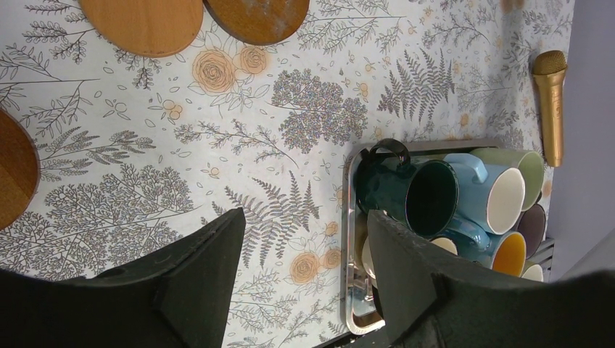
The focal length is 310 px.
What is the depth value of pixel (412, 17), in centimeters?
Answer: 40.2
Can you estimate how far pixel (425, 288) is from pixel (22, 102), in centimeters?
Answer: 28.8
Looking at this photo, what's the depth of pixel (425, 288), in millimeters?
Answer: 76
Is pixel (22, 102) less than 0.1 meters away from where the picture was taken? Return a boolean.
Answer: false
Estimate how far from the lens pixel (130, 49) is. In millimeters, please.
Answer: 245
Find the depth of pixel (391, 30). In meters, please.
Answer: 0.387
